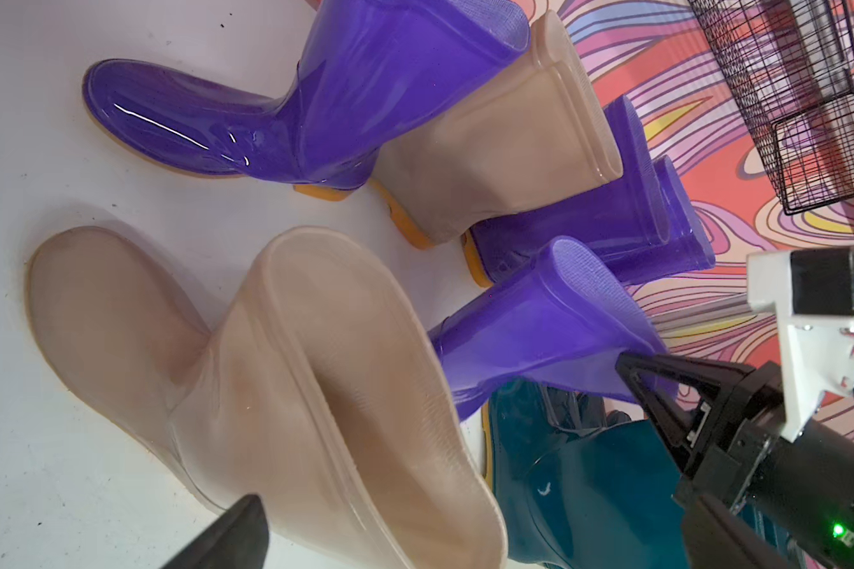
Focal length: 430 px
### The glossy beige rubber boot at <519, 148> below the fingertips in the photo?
No

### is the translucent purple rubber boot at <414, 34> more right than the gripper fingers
No

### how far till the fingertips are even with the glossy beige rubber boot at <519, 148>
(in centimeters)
38.1

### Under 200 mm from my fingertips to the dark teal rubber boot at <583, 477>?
No

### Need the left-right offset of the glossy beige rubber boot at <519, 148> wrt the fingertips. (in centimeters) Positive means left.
-4.8

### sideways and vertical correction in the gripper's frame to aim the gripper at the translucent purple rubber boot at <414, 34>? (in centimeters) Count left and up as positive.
[3.9, 9.6]

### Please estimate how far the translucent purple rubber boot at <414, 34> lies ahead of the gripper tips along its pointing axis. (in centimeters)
26.1

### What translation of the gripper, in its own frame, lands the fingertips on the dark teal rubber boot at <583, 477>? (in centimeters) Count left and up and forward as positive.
[-11.6, -28.8, 24.9]

